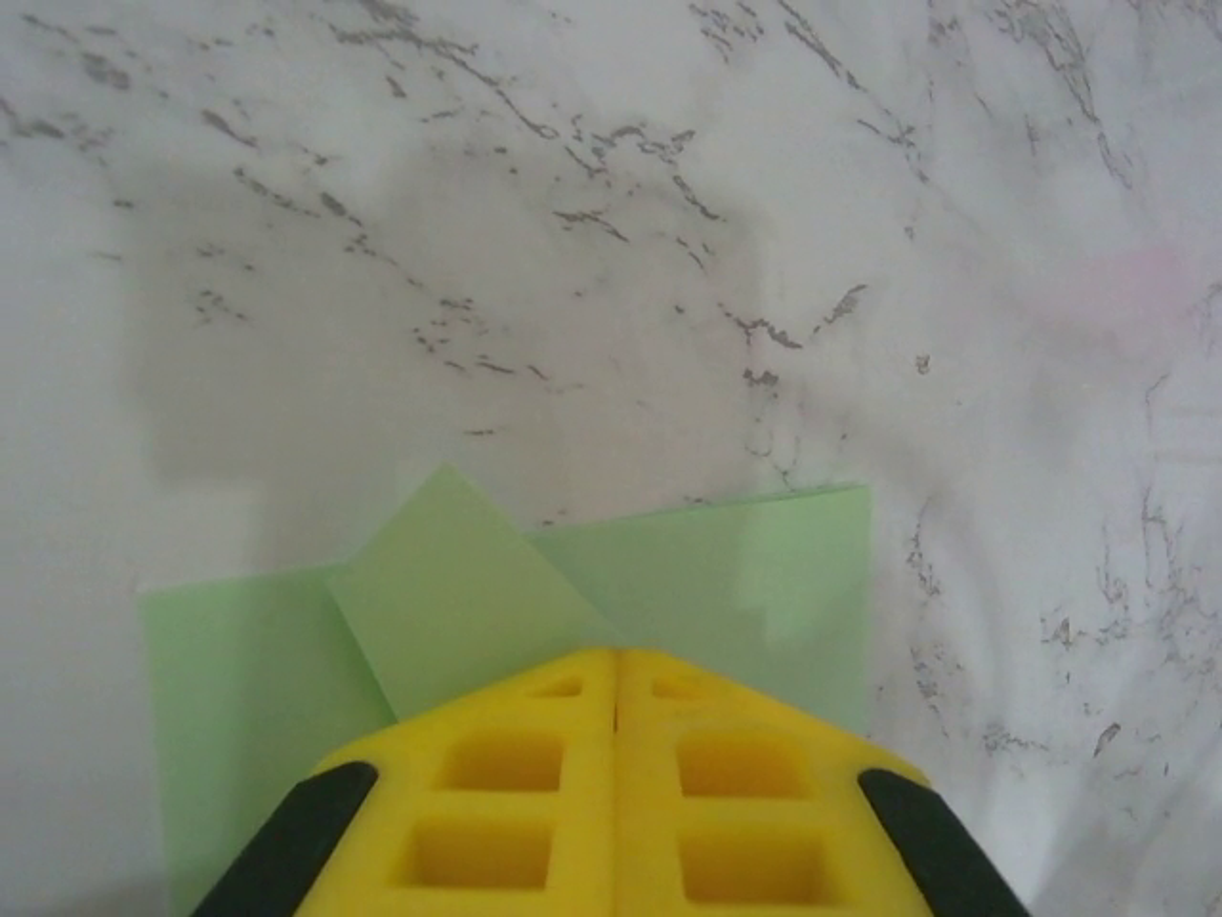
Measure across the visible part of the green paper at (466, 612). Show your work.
Actual size ≈ 2.2 cm
Edge pixels: (384, 693), (533, 548)
Size in pixels = √((533 − 384)² + (693 − 548)²) = 208 px
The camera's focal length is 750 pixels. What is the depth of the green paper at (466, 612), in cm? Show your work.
Depth = focal length × actual size / size in pixels = 750 × 2.2 / 208 = 7.9 cm
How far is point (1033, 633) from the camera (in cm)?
16.0
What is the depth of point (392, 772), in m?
0.06
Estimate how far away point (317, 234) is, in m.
0.07
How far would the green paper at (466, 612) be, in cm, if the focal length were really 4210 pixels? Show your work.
Depth = focal length × actual size / size in pixels = 4210 × 2.2 / 208 = 44.5 cm
